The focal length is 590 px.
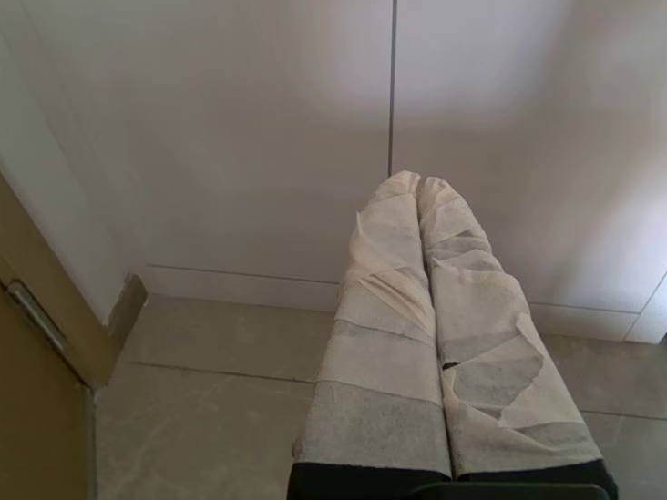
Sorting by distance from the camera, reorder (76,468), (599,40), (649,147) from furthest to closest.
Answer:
(76,468)
(649,147)
(599,40)

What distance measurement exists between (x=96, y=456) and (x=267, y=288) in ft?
1.309

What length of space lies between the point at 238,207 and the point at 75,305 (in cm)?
29.6

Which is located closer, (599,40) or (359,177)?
(599,40)

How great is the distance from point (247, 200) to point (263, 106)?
20.0 cm

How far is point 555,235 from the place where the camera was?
3.026ft

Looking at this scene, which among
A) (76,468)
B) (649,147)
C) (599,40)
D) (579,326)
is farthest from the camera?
(579,326)

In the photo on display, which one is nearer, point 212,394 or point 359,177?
point 359,177

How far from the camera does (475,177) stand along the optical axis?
33.49 inches

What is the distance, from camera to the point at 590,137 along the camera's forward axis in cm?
76.4

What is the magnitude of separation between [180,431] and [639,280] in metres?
0.810

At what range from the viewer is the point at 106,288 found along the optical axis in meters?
1.076

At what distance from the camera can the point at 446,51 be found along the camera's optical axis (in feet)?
2.278

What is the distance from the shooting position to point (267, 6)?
68.6 cm

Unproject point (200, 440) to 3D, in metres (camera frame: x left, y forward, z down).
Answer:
(0.228, 1.039, 0.319)

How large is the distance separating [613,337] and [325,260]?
563mm

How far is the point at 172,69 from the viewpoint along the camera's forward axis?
773 mm

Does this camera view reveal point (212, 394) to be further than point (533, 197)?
Yes

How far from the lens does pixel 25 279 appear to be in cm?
82.7

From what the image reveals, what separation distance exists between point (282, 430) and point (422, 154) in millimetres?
535

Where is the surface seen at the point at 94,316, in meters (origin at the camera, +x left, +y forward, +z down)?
(0.404, 1.036, 0.110)

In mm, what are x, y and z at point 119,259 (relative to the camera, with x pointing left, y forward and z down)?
(392, 1117, 15)

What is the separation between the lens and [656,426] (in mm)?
1036
